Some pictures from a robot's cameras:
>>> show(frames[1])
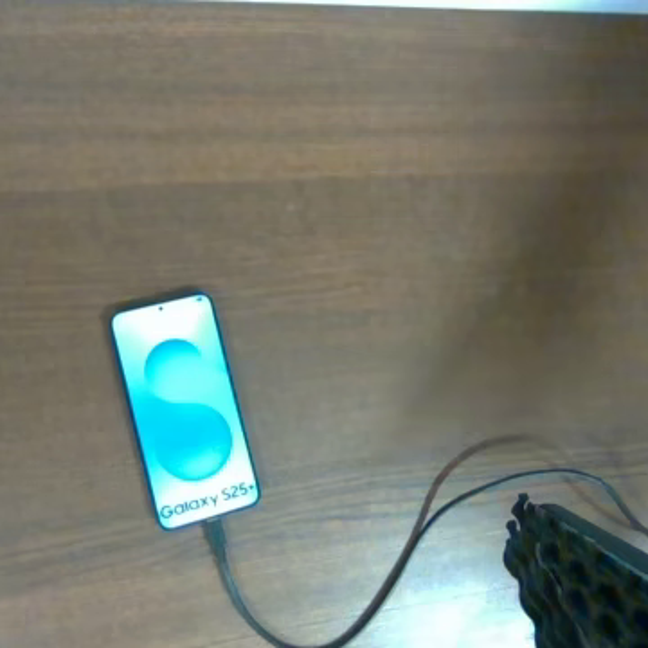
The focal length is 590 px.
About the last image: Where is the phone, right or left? left
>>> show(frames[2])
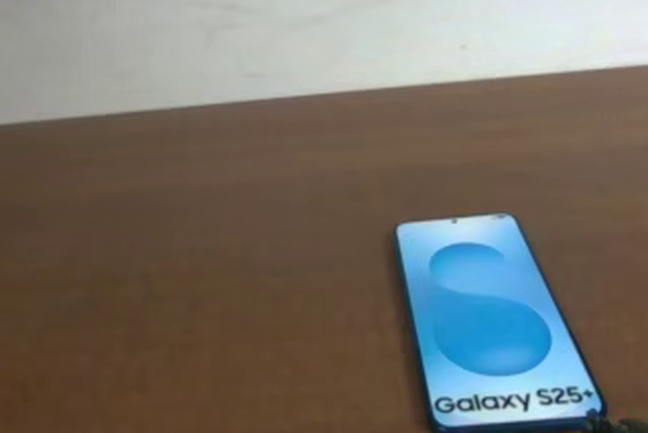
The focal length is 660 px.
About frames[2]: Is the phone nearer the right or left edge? right
